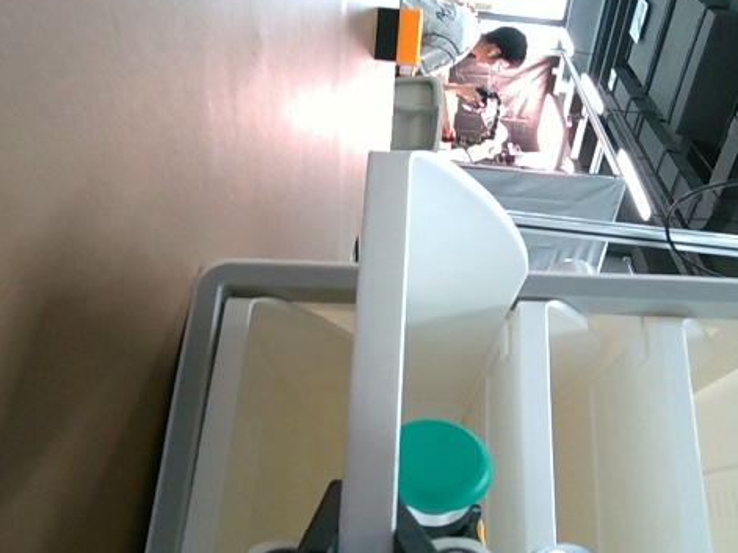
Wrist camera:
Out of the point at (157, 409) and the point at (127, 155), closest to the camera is the point at (127, 155).
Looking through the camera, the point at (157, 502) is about 9.5 in away.
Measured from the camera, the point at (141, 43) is 8.3 in away.
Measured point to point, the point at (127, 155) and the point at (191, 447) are 4.6 in apart.
